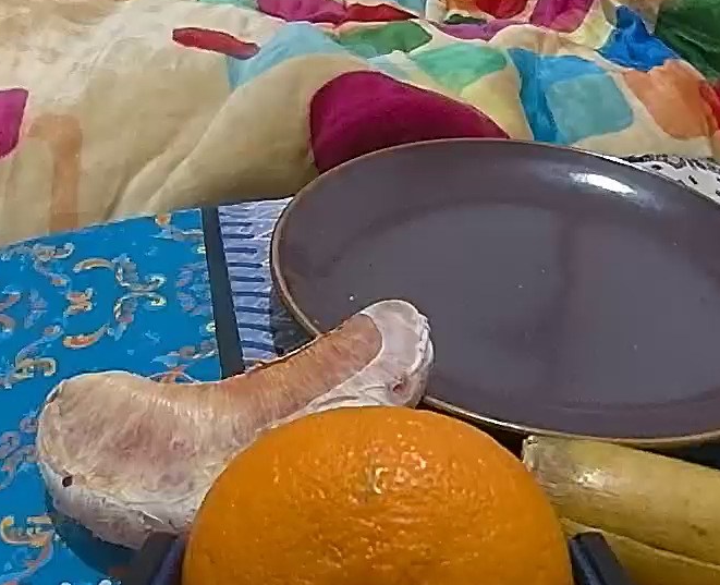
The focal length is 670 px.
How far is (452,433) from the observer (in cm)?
10.4

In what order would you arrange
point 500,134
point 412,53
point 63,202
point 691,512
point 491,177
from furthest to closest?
point 412,53
point 500,134
point 63,202
point 491,177
point 691,512

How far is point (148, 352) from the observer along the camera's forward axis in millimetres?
209

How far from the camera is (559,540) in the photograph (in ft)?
0.315

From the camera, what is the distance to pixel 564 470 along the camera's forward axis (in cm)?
12.7

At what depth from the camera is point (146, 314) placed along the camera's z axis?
0.741 ft

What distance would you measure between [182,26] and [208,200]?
0.322 m

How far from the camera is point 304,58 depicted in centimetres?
46.3

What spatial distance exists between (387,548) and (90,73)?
0.509 metres

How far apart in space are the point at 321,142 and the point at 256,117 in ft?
0.156

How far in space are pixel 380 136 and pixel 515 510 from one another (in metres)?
0.369

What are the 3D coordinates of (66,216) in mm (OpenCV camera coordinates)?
(-194, -55, 416)

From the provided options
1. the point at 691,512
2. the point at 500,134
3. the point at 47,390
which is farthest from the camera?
the point at 500,134

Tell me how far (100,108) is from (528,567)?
46.7 cm

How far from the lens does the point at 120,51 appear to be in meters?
0.517

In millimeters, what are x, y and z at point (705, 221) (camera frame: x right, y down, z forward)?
(147, -34, 261)

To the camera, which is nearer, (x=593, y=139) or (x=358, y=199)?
(x=358, y=199)

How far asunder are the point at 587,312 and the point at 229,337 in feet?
0.395

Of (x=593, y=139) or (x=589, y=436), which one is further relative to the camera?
(x=593, y=139)

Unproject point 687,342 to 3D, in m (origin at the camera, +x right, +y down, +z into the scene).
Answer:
(0.110, 0.015, 0.207)

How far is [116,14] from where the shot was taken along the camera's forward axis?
2.349 feet

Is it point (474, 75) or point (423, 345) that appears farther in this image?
point (474, 75)

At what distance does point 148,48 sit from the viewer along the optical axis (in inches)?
20.52
